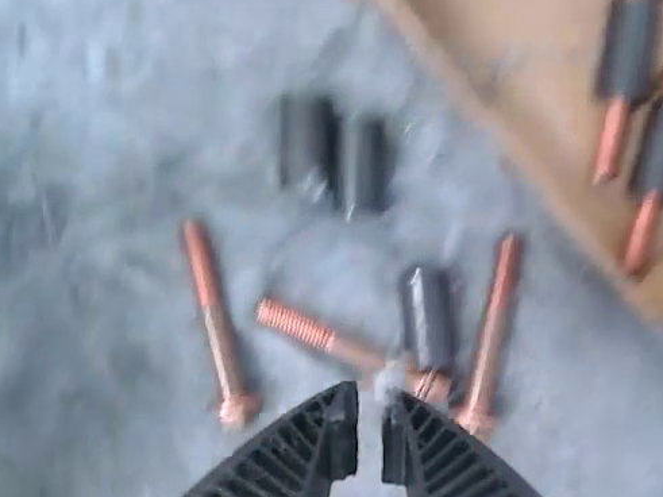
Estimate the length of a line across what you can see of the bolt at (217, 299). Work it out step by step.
Physical span ≈ 7.8 cm
Edge pixels: (203, 228), (242, 426)
Span in the image = √((242 − 203)² + (426 − 228)²) = 202 px
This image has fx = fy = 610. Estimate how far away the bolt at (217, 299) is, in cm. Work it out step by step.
Distance = focal length × physical span / span in the image = 610 × 7.8 / 202 = 23.6 cm
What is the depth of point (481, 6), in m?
0.228
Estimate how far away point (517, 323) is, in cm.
23.3
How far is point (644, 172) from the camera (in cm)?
22.7
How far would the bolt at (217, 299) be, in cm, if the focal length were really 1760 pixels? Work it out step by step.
Distance = focal length × physical span / span in the image = 1760 × 7.8 / 202 = 68.0 cm
